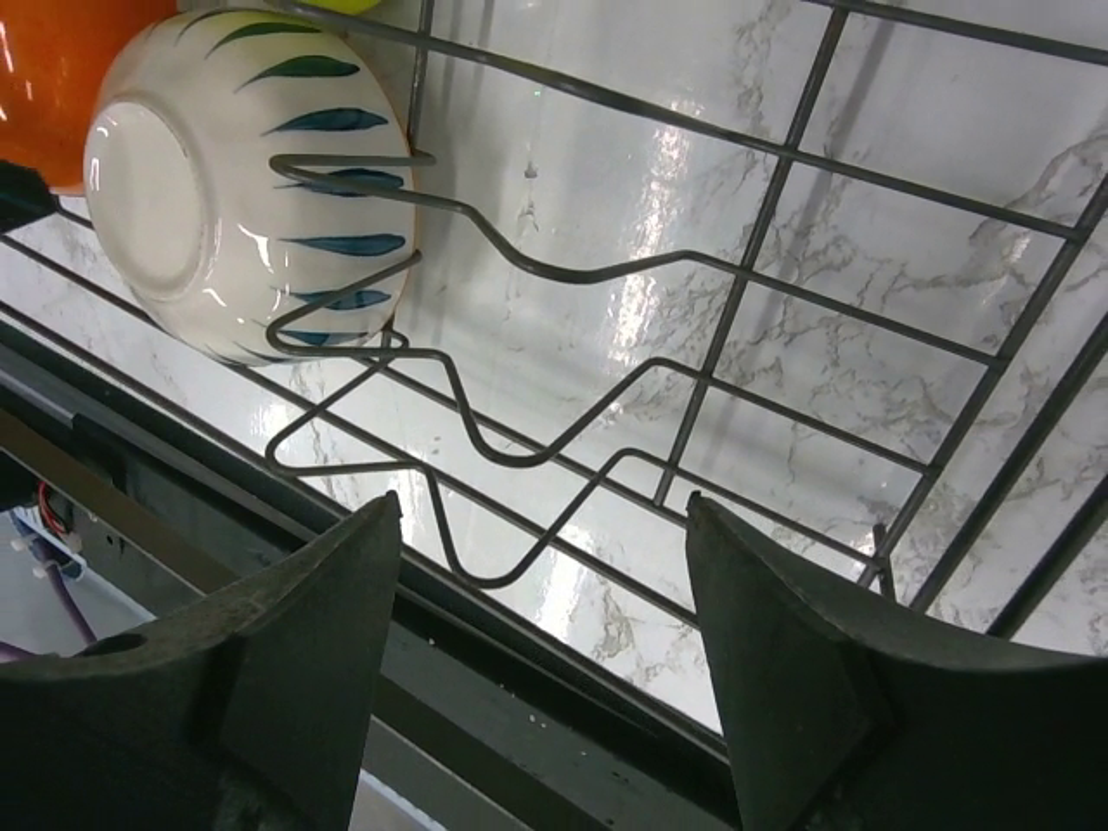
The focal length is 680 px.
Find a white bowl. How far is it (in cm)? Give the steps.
Location: (220, 246)
Endpoints: (135, 38), (337, 289)
Size in the image = √((337 − 135)² + (289 − 38)²) = 322 px
Real size ≈ 9.0 cm
Distance = focal length × real size ÷ size in the image = 680 × 9.0 ÷ 322 = 19.0 cm
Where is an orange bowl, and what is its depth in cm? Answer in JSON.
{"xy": [59, 44], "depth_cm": 20.2}
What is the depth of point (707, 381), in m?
0.208
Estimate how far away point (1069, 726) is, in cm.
4.4
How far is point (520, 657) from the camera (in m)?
0.298
